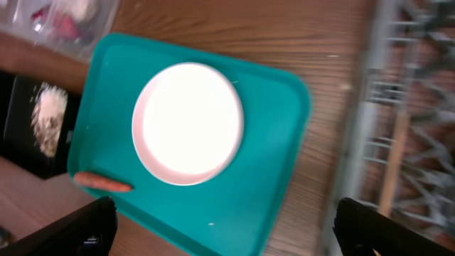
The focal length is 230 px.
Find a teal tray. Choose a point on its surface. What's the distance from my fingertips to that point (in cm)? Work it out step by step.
Where the fingertips would meet: at (225, 212), depth: about 9.5 cm
Teal tray: at (214, 216), depth: about 35.6 cm
Forward = object depth - fingertip depth = 35.6 - 9.5 = 26.1 cm
Right of the fingertips: about -1.7 cm
Down from the fingertips: about 10.3 cm
Distance = sqrt(forward^2 + right^2 + down^2) = sqrt(26.1^2 + (-1.7)^2 + 10.3^2) = 28.1 cm
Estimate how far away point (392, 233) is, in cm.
6.5
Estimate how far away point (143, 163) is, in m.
0.387
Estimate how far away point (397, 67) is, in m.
0.273
